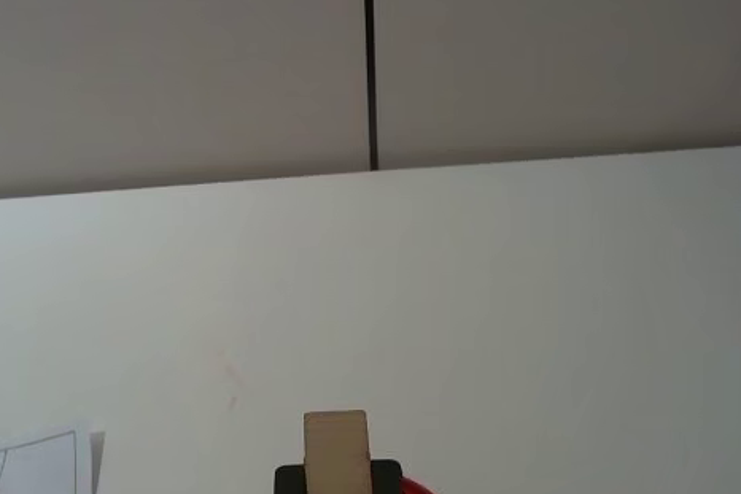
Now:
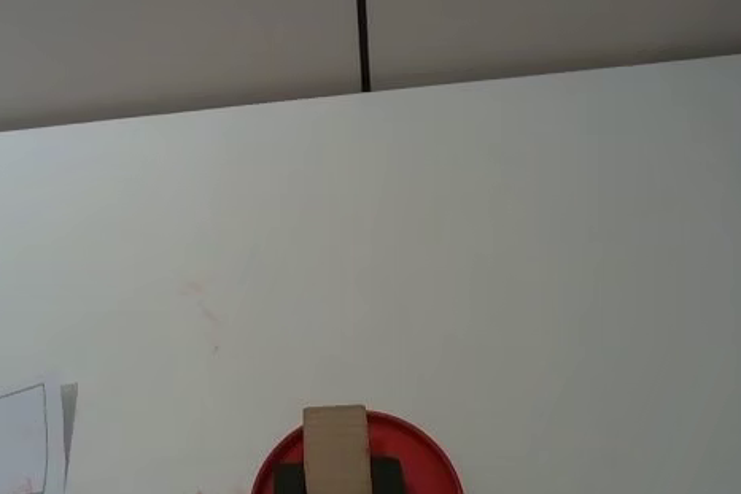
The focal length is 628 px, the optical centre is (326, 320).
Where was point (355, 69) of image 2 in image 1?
[364, 149]
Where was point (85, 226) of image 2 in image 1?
[115, 286]
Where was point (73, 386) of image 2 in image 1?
[101, 435]
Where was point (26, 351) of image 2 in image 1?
[58, 400]
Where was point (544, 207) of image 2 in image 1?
[535, 281]
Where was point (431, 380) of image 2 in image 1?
[430, 437]
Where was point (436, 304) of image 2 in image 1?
[435, 367]
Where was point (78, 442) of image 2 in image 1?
[105, 486]
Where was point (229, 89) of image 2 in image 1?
[249, 164]
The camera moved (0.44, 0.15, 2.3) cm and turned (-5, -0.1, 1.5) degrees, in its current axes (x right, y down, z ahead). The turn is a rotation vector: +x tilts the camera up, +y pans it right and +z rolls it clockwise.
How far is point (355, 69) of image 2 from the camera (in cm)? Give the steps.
Match in image 1: (364, 149)
Lens distortion: small
Corrected for the turn = (364, 149) rotated by (5, 0.1, -1.5) degrees = (361, 88)
Parallax in y = 88 − 69 = 19 px
Pixels from centre = 88 − 320 = -232 px
Depth = (focal length × move down − pixels from centre × move ahead) ÷ parallax = (628 × 0.15 − (-232) × 2.3) ÷ 19 = (94.2 − (-533.6)) ÷ 19 = 627.8 ÷ 19 = 33.0 cm
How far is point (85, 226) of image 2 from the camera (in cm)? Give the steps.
Match in image 1: (115, 286)
Lens distortion: small
Corrected for the turn = (115, 286) rotated by (5, 0.1, -1.5) degrees = (113, 236)
Parallax in x = 113 − 85 = 28 px
Pixels from centre = 113 − 326 = -213 px
Depth = (focal length × move right − pixels from centre × move ahead) ÷ parallax = (628 × 0.44 − (-213) × 2.3) ÷ 28 = (276.32 − (-489.9)) ÷ 28 = 766.22 ÷ 28 = 27.4 cm
